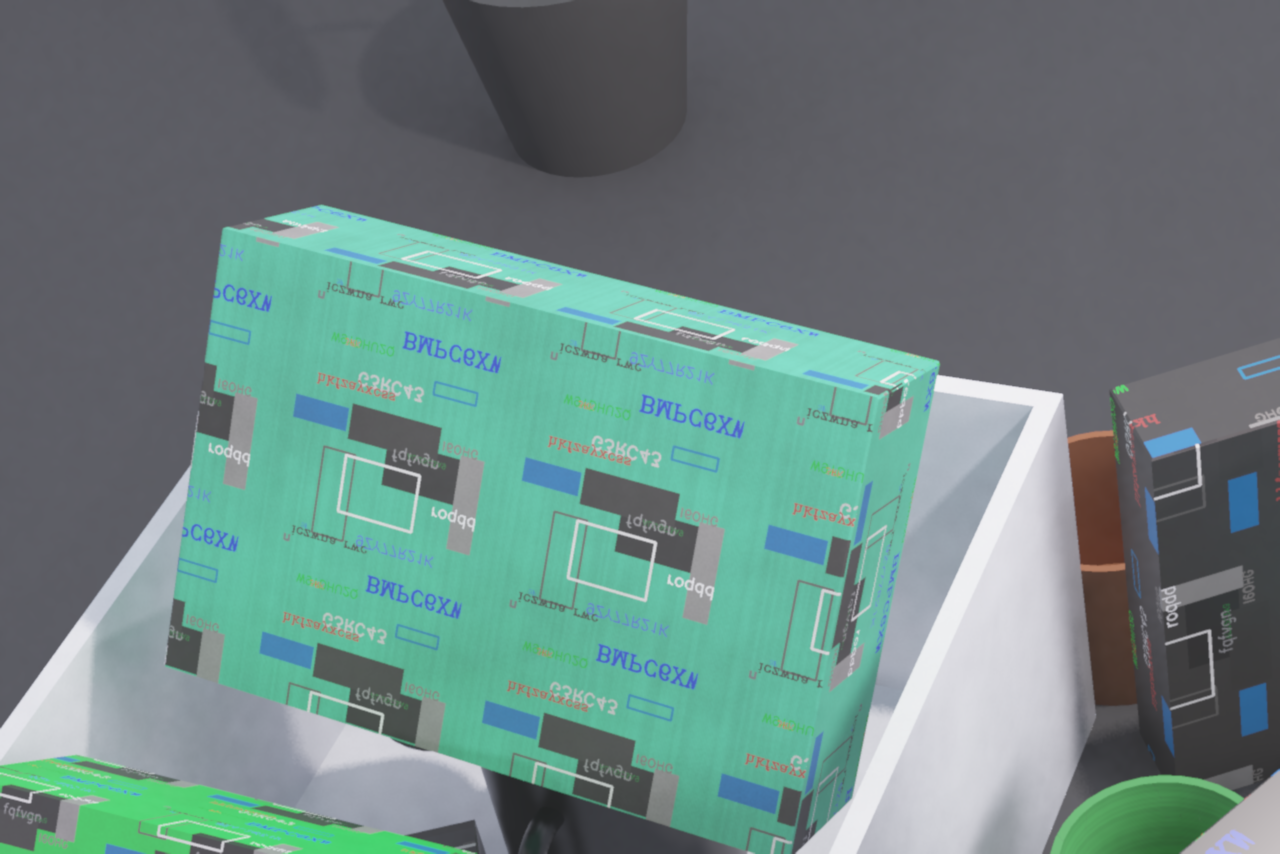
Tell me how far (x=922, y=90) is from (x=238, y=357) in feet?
1.915

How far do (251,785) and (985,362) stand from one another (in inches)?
15.05

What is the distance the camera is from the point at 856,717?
37.19 inches

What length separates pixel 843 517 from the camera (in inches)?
34.64

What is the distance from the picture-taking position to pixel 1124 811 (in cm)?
99.3

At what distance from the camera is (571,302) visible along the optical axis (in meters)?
0.922

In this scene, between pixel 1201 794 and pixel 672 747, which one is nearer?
pixel 672 747

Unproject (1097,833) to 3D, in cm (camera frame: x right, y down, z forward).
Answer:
(15.6, 13.9, 99.3)

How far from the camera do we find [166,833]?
87.1cm

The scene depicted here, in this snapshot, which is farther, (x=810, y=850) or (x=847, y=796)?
(x=810, y=850)

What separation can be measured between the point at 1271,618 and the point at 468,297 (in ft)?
1.056

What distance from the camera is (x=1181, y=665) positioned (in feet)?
3.406

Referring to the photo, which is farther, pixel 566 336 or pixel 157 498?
pixel 157 498

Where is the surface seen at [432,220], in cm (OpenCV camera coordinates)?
(-10.2, -10.2, 143.6)

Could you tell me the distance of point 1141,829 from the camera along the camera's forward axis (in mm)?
999

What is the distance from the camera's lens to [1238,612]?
1.027m

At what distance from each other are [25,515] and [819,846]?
43.1 centimetres

